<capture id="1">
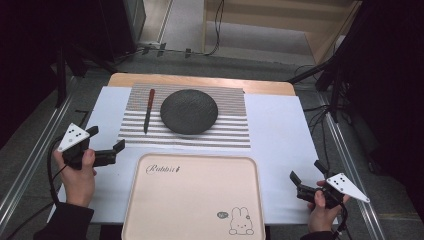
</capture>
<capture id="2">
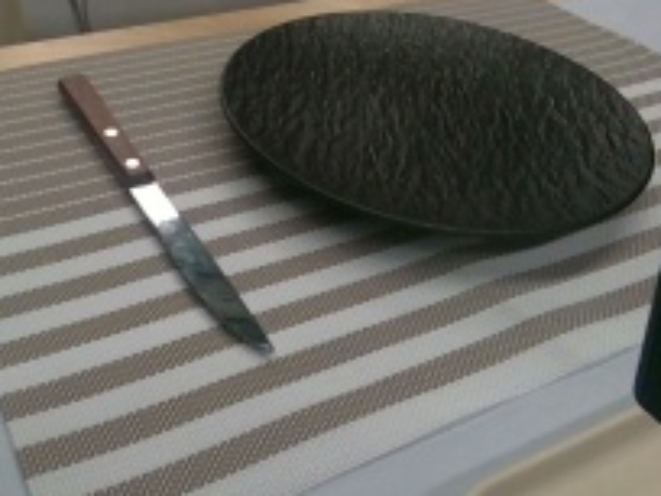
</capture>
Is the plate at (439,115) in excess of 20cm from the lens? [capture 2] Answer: Yes.
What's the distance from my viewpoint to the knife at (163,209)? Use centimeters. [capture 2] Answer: 29.6cm.
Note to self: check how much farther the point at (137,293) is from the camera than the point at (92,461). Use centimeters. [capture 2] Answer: 5.5cm.
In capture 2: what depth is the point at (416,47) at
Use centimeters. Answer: 42.4cm.
